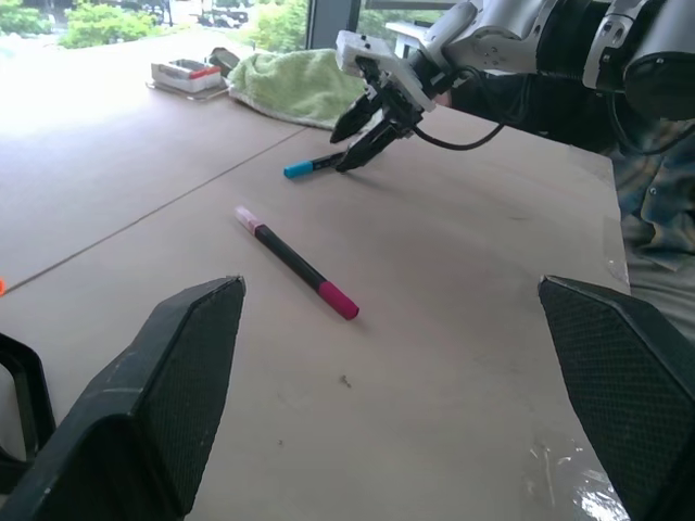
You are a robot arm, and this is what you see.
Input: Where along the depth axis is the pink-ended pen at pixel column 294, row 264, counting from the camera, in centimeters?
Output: Estimated at 30.7 centimeters.
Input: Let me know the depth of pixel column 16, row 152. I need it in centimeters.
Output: 38.9 centimeters, roughly.
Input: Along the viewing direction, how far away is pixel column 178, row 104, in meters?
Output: That's 0.541 meters.
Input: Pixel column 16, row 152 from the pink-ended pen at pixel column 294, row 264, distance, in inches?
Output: My estimate is 11.7 inches.
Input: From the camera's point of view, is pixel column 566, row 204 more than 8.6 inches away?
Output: yes
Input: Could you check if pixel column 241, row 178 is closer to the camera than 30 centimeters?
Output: no
